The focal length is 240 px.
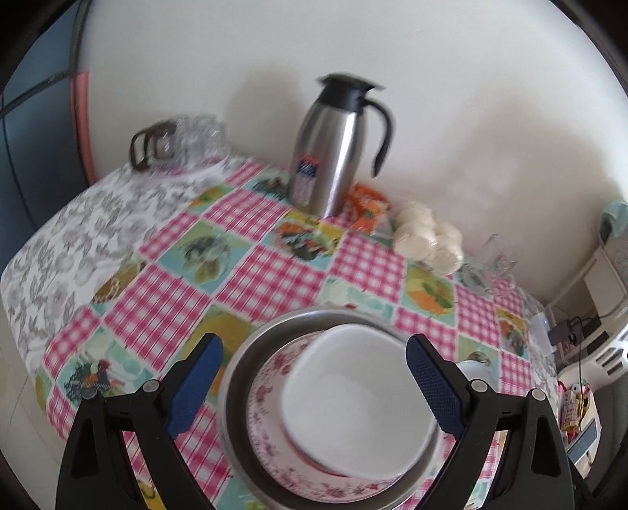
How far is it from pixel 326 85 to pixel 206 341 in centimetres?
40.4

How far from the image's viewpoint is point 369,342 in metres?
0.18

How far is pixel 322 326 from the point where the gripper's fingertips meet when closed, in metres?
0.13

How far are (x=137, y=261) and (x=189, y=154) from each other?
285 millimetres

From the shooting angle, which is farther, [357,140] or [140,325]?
[357,140]

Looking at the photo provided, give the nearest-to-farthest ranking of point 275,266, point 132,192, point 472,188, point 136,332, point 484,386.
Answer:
point 484,386
point 136,332
point 275,266
point 132,192
point 472,188

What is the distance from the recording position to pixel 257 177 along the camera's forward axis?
1.703 feet

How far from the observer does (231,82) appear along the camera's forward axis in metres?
0.47

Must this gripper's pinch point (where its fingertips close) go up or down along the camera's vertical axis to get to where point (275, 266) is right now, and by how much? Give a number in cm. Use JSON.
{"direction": "up", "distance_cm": 3.9}

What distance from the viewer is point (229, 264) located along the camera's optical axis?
34.6cm

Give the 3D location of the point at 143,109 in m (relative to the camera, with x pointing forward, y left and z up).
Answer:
(0.579, 0.634, 0.601)

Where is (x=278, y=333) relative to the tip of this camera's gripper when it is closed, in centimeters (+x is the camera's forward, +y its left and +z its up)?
(10.7, 3.5, -3.0)

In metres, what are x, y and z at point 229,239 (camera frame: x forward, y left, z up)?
(0.378, 0.138, 0.050)

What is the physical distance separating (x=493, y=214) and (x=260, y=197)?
55.5 cm

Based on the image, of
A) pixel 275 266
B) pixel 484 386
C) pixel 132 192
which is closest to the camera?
pixel 484 386

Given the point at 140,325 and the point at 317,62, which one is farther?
the point at 317,62

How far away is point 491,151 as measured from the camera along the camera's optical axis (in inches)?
14.73

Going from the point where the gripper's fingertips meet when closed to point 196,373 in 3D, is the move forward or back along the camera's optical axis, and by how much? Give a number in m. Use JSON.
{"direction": "back", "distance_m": 0.050}

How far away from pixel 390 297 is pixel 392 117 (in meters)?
0.38

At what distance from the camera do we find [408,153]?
46.5cm

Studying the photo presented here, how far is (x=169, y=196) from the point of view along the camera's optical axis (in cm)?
41.8

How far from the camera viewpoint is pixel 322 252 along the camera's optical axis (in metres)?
0.40

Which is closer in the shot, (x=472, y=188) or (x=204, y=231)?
(x=204, y=231)

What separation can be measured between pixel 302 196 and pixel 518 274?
64.5 cm

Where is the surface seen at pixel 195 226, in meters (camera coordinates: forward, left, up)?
(0.378, 0.203, 0.074)

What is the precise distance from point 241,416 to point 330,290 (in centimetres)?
22.2

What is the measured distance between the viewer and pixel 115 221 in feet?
1.13
